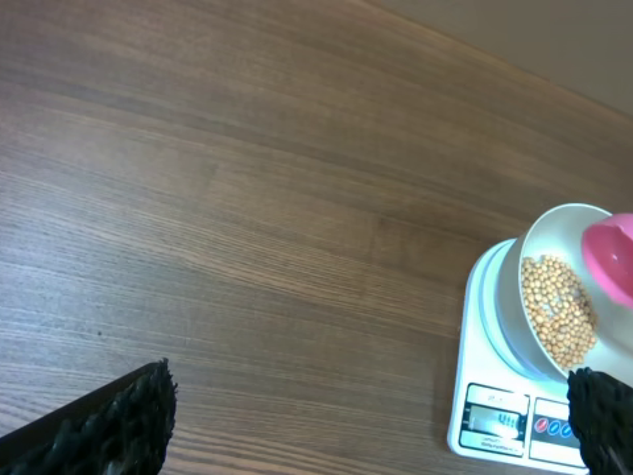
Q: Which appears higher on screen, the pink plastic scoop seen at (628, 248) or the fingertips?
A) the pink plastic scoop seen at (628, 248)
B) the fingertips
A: A
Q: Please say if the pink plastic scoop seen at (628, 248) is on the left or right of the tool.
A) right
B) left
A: A
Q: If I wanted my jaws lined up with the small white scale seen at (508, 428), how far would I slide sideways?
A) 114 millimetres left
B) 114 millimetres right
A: B
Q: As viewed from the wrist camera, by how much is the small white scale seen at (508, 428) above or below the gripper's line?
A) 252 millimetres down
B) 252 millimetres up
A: A
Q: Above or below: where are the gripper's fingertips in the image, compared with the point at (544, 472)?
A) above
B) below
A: A
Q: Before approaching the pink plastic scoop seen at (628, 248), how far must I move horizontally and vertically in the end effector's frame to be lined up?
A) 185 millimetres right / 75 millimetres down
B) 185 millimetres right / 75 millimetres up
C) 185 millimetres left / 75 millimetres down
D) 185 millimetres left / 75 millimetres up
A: A
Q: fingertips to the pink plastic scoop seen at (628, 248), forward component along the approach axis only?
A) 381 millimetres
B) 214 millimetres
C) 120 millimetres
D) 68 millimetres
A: B
